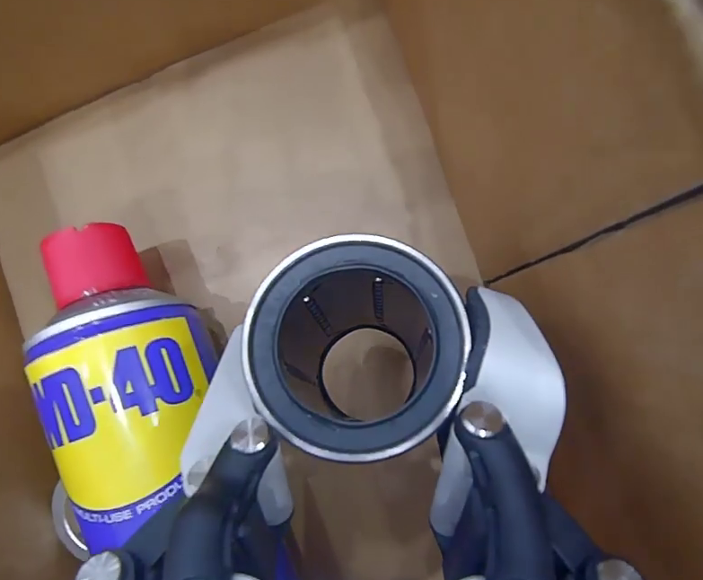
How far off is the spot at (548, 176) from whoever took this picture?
Somewhere near 0.085 m.
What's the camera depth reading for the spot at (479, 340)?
About 0.091 m from the camera.
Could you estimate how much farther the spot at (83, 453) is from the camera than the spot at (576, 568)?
About 0.069 m further away.
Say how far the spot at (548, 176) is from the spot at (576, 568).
I'd say 0.073 m.
